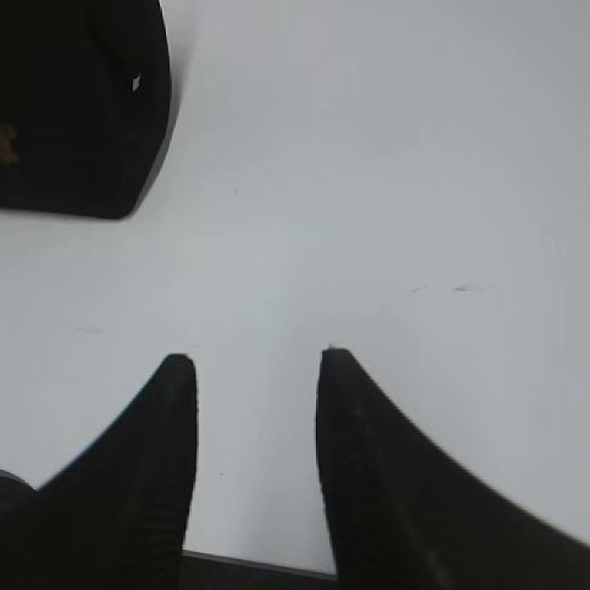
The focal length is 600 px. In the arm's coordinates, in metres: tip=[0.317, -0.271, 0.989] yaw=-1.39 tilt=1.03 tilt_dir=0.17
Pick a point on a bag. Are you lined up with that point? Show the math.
Bag: pixel (80, 111)
Where the gripper would land if lowered vertically: (251, 576)
Gap right in the picture ≈ -0.103 m
Gap up in the picture ≈ 0.245 m
Picture right, in the arm's axes = (cos(yaw), sin(yaw)) = (cos(-1.39), sin(-1.39)) = (0.180, -0.984)
Picture up, in the arm's axes = (-sin(yaw), cos(yaw)) = (0.984, 0.180)
Move = gap right · picture right + gap up · picture up = -0.103 · (0.180, -0.984) + 0.245 · (0.984, 0.180) = (0.223, 0.145) m
Goal = tip + move = (0.317, -0.271) + (0.223, 0.145) = (0.540, -0.126) m
Length of the move = √(0.223² + 0.145²) = 0.266 m
Lined up (within 0.02 m)? 0.266 ≥ 0.02, so no
